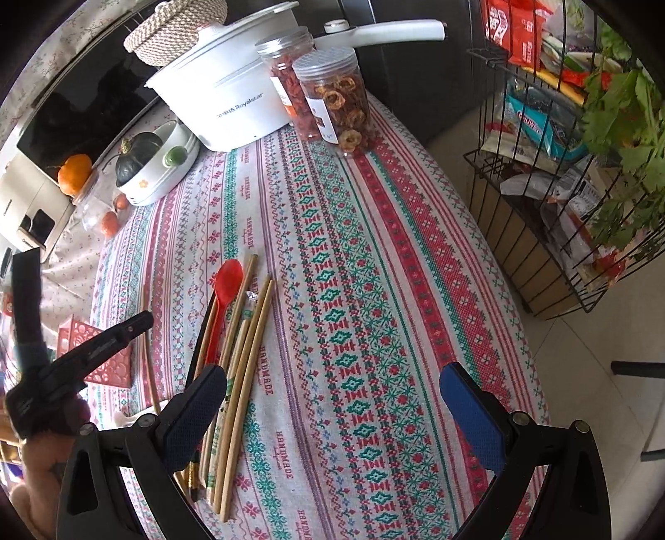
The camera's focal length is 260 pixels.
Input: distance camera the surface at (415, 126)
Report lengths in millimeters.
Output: about 520 mm
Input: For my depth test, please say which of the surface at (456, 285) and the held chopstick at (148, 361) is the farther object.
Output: the held chopstick at (148, 361)
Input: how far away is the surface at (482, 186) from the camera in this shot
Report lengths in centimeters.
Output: about 33.5 cm
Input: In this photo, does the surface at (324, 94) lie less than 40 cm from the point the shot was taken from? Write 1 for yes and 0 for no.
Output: 1
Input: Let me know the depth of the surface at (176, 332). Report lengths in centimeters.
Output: about 23.7 cm
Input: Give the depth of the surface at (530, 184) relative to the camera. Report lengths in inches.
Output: about 9.2 in
